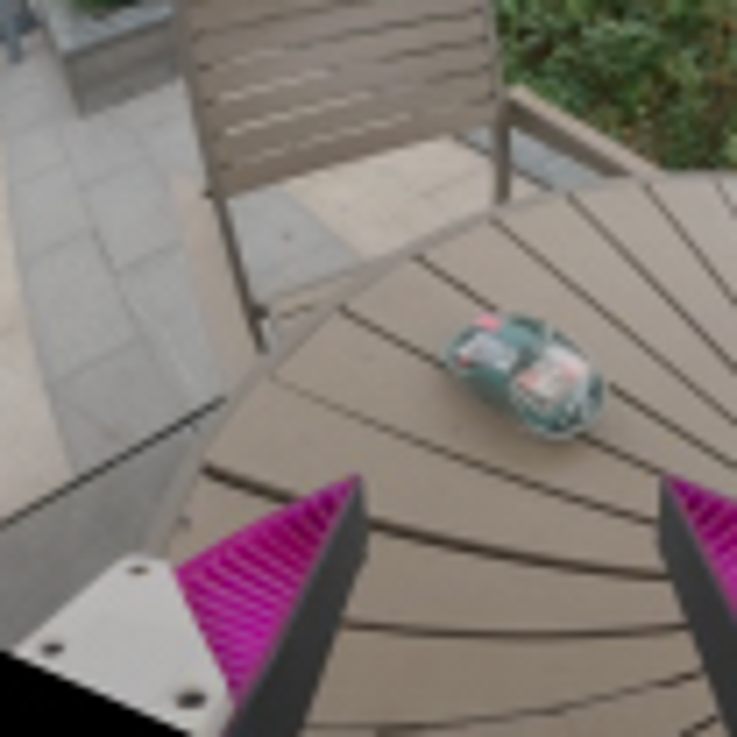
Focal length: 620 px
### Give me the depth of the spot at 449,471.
0.327 m

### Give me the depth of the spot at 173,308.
1.615 m

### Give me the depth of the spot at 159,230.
1.847 m

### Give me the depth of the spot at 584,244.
0.436 m

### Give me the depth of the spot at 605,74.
1.833 m

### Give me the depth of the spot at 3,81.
2.997 m

